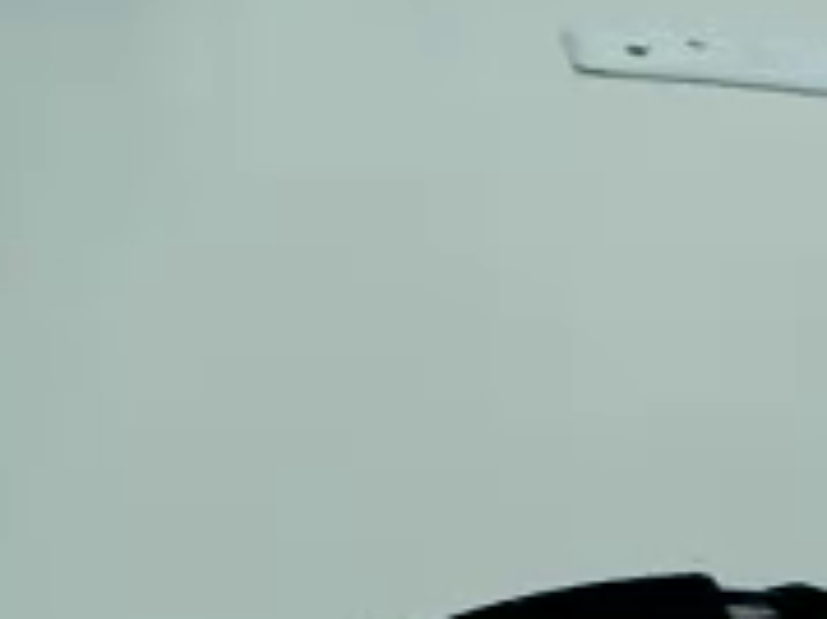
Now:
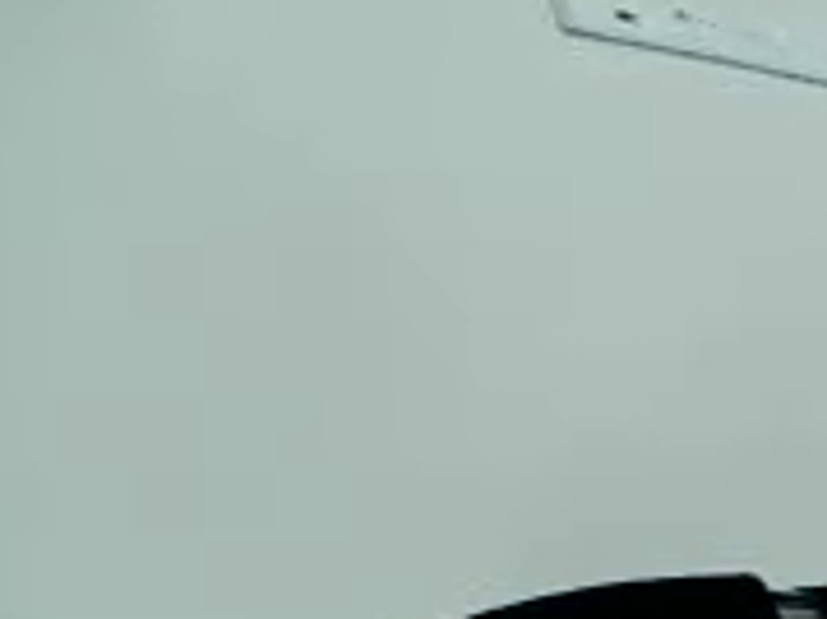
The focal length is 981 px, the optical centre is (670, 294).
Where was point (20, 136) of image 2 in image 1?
[59, 220]
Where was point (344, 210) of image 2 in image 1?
[376, 263]
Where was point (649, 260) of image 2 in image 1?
[679, 284]
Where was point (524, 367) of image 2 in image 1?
[560, 398]
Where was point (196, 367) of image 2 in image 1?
[240, 424]
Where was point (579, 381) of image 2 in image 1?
[615, 406]
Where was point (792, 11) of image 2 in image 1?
[810, 26]
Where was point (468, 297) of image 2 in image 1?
[502, 336]
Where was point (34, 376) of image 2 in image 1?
[85, 445]
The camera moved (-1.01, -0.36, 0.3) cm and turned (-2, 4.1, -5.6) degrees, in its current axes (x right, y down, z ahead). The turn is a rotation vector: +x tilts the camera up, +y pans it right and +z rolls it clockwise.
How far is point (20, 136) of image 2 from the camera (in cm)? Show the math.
In image 1: (59, 220)
Lens distortion: too large to triangulate
Estimated depth ≈ 22.7 cm
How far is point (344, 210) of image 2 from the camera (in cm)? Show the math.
In image 1: (376, 263)
Lens distortion: too large to triangulate
Estimated depth ≈ 24.3 cm
